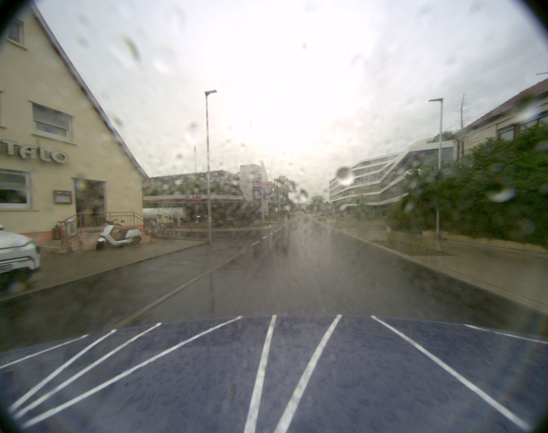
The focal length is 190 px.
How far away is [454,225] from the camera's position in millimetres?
9856

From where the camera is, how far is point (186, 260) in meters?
6.97

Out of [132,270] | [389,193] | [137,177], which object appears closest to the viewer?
[132,270]

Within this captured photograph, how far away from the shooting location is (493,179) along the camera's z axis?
7.34 metres

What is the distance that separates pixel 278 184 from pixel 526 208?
227 feet

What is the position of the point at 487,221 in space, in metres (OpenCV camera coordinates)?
(8.97, 0.10, 8.14)

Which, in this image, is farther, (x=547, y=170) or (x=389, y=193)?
(x=389, y=193)

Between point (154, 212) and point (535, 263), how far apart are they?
4189 centimetres

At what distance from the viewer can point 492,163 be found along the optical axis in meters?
7.48

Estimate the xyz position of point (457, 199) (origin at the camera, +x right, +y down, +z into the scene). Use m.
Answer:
(8.47, -0.90, 8.93)

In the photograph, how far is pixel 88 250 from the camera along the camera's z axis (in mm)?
7360

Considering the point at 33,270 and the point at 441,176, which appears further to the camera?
the point at 441,176

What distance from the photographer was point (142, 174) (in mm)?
10433

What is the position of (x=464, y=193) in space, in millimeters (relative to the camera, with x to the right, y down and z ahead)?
(8345, -1089, 8476)

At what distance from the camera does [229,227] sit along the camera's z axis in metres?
26.6

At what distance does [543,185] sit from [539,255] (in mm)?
2801

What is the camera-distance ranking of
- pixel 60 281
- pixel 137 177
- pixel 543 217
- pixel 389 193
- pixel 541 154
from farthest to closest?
pixel 389 193
pixel 137 177
pixel 541 154
pixel 543 217
pixel 60 281

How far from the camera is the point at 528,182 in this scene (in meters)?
6.10

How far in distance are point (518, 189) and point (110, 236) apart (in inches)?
574

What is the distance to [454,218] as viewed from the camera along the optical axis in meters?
9.63

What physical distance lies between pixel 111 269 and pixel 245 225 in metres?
22.4

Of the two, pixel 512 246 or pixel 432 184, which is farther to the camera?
pixel 432 184

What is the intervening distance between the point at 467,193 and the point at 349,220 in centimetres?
3535
